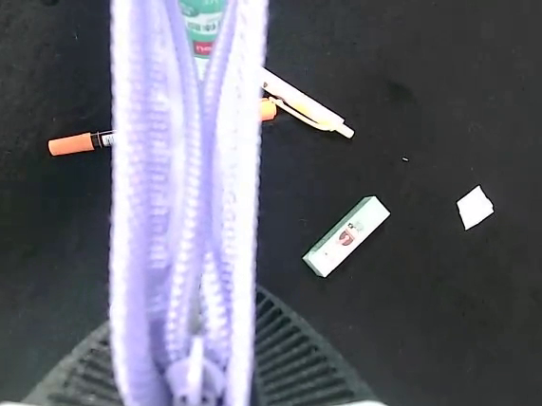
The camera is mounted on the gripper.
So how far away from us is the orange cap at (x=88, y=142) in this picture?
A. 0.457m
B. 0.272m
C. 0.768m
B
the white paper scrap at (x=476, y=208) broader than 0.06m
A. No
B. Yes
A
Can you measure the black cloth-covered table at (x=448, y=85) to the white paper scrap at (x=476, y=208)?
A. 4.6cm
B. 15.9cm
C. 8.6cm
C
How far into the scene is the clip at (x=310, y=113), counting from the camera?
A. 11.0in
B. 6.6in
A
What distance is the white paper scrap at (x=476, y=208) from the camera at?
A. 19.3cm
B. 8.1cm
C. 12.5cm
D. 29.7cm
D
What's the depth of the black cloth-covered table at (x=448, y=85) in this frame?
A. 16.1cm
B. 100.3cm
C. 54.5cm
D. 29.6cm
D
